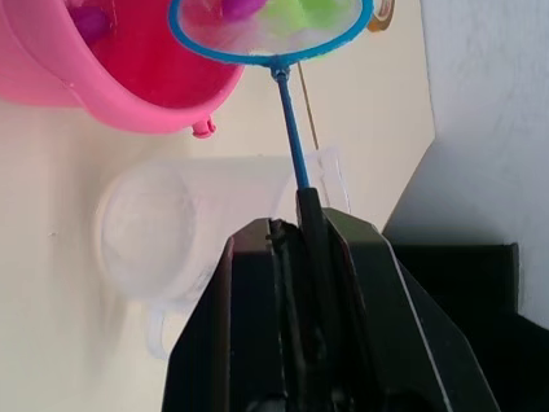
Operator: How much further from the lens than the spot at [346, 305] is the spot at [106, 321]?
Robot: Approx. 8.5 in.
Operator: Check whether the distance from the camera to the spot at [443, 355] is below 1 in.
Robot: No.
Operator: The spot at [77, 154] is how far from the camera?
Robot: Approx. 10.3 in.
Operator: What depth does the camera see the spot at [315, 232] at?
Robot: Approx. 3.3 in.
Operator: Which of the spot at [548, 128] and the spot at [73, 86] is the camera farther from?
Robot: The spot at [548, 128].
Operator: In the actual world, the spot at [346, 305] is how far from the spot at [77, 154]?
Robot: Approx. 8.9 in.
